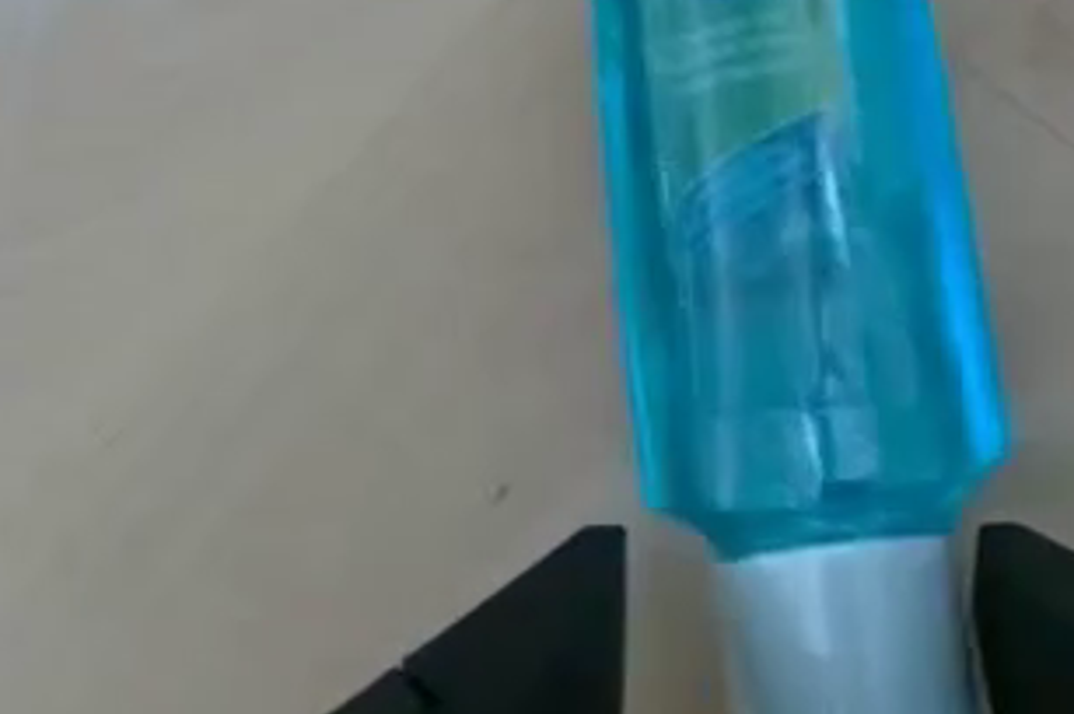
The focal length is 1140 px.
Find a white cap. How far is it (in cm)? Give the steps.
Location: (830, 649)
Edge pixels: (724, 681), (966, 647)
Apparent size = sqrt((966 - 724)^2 + (681 - 647)^2) = 244 px
Real size ≈ 2.1 cm
Distance = focal length * real size / apparent size = 1140 * 2.1 / 244 = 9.8 cm
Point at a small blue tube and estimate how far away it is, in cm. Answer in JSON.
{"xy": [788, 183], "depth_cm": 9.6}
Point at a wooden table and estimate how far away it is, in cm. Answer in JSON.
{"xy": [57, 250], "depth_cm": 13.4}
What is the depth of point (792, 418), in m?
0.093
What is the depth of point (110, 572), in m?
0.124
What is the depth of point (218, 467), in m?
0.125
